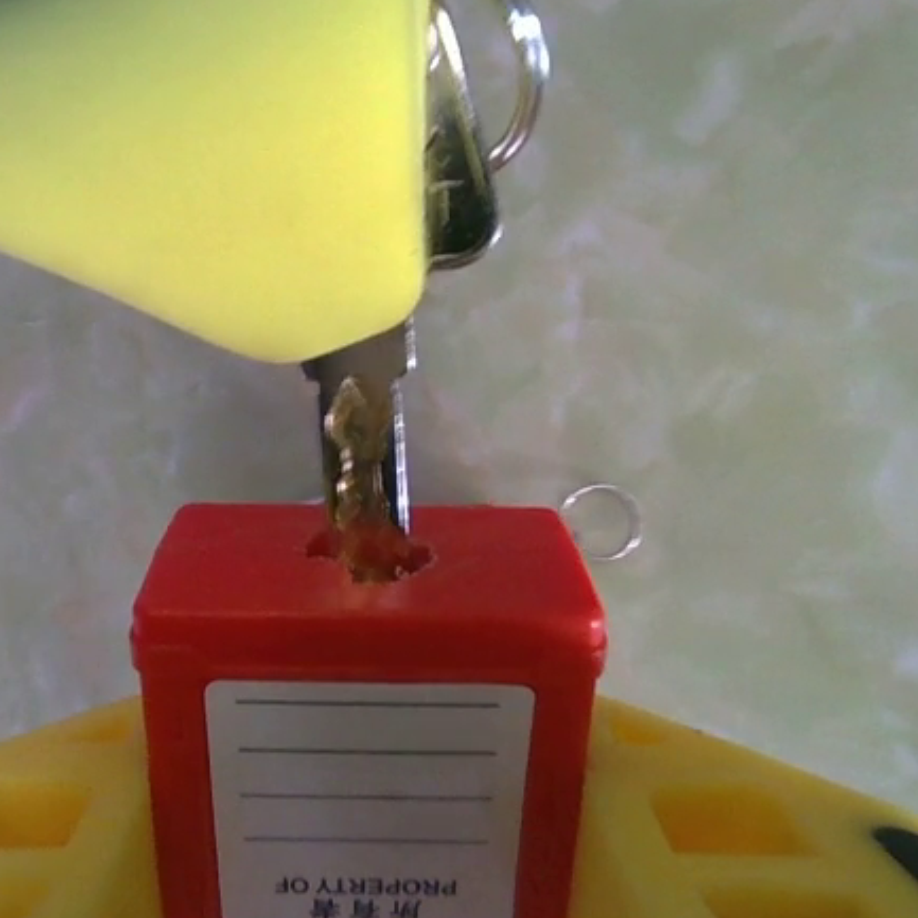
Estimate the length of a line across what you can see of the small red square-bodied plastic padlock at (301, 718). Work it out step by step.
Physical size ≈ 3.6 cm
Edges: (145, 718), (590, 718)
Apparent size = 590 - 145 = 445 px
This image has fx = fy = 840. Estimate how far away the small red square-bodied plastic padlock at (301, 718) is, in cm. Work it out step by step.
Distance = focal length × physical size / apparent size = 840 × 3.6 / 445 = 6.8 cm
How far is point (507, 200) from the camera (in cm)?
26.5
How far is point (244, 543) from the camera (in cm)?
7.6
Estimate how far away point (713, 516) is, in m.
0.23
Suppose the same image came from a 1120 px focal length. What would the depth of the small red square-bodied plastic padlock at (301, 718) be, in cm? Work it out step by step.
Distance = focal length × physical size / apparent size = 1120 × 3.6 / 445 = 9.1 cm
